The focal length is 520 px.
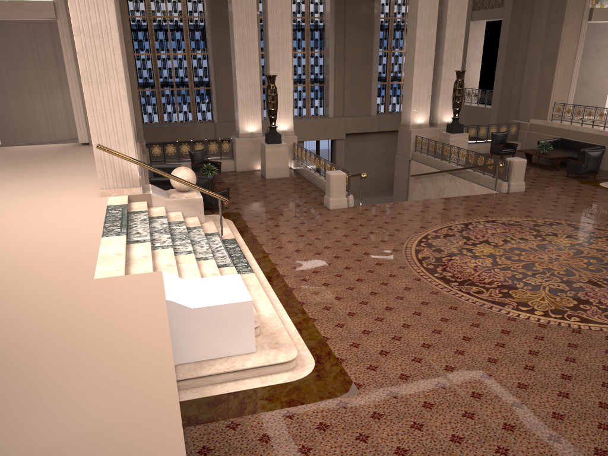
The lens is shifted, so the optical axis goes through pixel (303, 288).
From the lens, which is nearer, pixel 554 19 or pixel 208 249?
pixel 208 249

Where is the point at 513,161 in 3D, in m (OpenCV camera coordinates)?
(5.26, -3.18, 13.16)

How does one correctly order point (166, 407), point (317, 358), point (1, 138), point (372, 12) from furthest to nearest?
point (372, 12) > point (1, 138) > point (317, 358) > point (166, 407)

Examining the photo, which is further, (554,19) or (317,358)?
(554,19)

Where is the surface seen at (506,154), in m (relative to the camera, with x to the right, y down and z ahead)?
(6.74, -4.43, 17.39)

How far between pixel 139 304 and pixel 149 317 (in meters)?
0.33

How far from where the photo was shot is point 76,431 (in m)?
3.56

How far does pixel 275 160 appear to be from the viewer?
1510cm

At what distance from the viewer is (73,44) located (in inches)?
550

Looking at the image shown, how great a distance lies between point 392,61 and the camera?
2396 cm

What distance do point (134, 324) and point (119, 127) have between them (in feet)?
18.0

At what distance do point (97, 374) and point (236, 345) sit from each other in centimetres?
198

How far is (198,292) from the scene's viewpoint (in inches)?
237

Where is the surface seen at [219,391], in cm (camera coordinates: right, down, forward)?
(-91, 111, 561)

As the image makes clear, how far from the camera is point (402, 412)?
525 cm

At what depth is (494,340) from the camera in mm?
6545

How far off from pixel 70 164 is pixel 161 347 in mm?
9581

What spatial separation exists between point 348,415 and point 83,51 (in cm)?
737

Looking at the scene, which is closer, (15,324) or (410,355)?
(15,324)

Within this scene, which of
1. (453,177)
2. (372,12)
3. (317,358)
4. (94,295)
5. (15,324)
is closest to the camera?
(15,324)

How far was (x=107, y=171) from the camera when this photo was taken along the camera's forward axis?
9407 mm

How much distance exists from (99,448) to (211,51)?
2078cm

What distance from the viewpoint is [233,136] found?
16.4 meters
